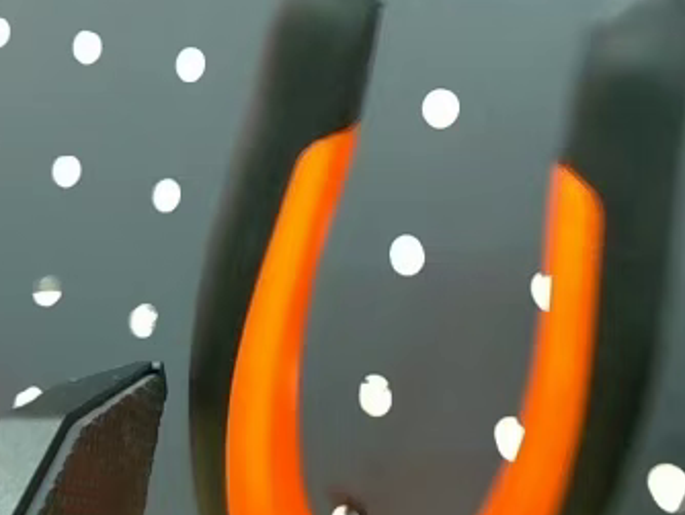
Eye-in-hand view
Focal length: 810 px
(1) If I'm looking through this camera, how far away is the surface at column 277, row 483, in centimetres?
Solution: 8.7cm
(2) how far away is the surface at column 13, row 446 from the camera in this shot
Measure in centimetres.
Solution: 7.2cm
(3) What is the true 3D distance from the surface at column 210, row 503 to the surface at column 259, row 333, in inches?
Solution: 0.9in
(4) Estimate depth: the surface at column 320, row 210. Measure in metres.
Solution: 0.088m
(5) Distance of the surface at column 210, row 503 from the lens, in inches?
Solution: 3.6in
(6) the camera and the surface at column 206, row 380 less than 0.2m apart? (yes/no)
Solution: yes
